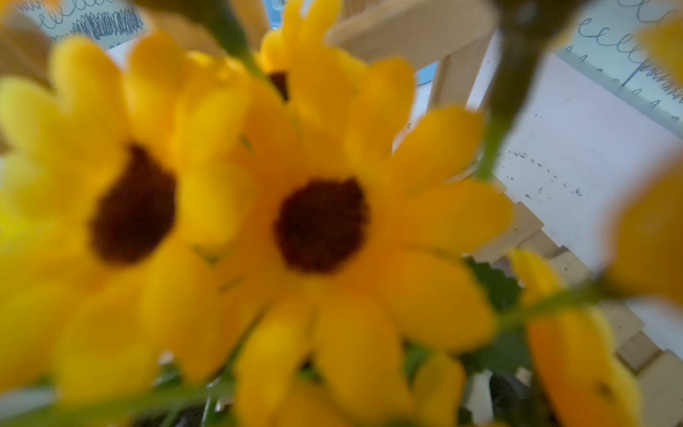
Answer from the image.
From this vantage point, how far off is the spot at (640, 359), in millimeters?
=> Its depth is about 143 millimeters.
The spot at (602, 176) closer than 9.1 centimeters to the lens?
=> no
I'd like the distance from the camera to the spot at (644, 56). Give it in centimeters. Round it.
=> Roughly 24 centimeters.
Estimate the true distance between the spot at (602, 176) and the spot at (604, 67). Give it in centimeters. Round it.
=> The distance is about 13 centimeters.
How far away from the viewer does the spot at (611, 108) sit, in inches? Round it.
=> Close to 9 inches.
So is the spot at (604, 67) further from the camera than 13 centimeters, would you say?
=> yes
